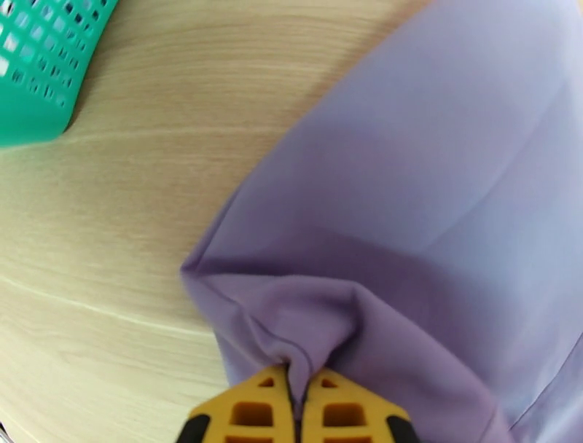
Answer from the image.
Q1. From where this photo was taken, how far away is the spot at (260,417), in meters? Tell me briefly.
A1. The spot at (260,417) is at a depth of 0.071 meters.

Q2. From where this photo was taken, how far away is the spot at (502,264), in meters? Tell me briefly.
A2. The spot at (502,264) is at a depth of 0.118 meters.

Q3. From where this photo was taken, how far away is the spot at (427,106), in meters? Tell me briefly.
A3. The spot at (427,106) is at a depth of 0.117 meters.

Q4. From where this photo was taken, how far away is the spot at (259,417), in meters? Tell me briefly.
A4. The spot at (259,417) is at a depth of 0.071 meters.

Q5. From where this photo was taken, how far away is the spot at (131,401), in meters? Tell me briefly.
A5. The spot at (131,401) is at a depth of 0.133 meters.

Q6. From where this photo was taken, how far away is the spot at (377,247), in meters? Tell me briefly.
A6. The spot at (377,247) is at a depth of 0.121 meters.

